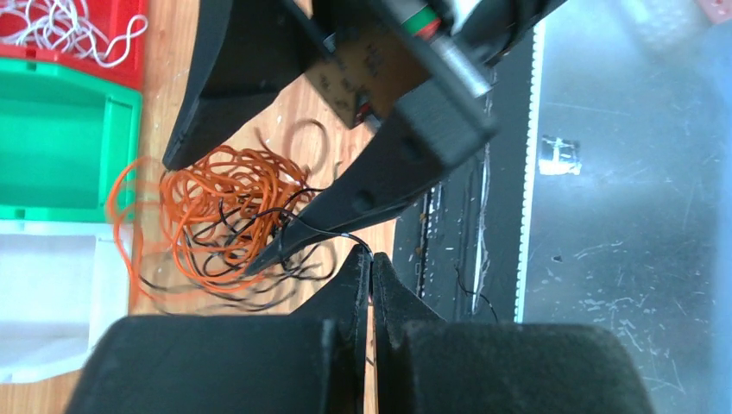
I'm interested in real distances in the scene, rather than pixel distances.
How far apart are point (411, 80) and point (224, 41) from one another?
6.9 cm

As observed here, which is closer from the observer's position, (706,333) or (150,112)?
(150,112)

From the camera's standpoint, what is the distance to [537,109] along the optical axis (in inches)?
18.02

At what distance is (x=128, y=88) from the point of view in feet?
1.086

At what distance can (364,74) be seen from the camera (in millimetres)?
125

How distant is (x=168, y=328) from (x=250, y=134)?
382 millimetres

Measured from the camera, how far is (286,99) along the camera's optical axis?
1.301 ft

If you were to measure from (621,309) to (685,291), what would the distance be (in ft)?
0.347

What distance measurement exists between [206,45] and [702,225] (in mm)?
638

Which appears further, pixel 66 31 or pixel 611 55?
pixel 611 55

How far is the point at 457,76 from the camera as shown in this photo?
0.297 ft

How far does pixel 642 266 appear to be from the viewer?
484 mm

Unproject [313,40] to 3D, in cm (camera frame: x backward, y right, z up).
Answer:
(-14.3, -2.3, 6.5)

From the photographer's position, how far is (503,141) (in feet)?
1.464

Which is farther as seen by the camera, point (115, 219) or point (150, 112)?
point (150, 112)

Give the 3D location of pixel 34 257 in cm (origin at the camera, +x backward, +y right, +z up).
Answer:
(-34.4, -31.7, -4.4)

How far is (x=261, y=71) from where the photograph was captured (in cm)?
15.5
